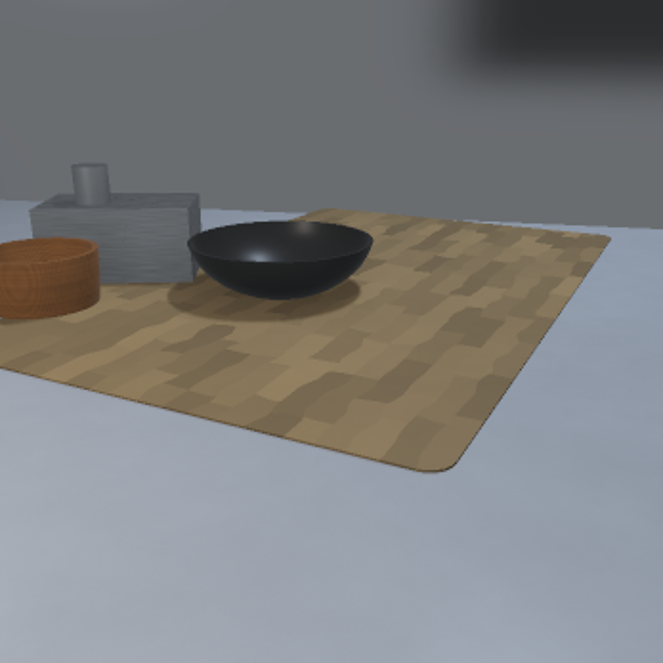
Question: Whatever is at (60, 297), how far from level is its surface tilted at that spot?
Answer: 84°

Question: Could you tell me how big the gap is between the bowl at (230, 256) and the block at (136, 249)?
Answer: 0.5 centimeters

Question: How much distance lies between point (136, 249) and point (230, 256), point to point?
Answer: 8.3 centimeters

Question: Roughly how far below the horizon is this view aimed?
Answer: 20°

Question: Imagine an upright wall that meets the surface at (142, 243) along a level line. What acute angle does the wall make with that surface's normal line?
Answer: 90°

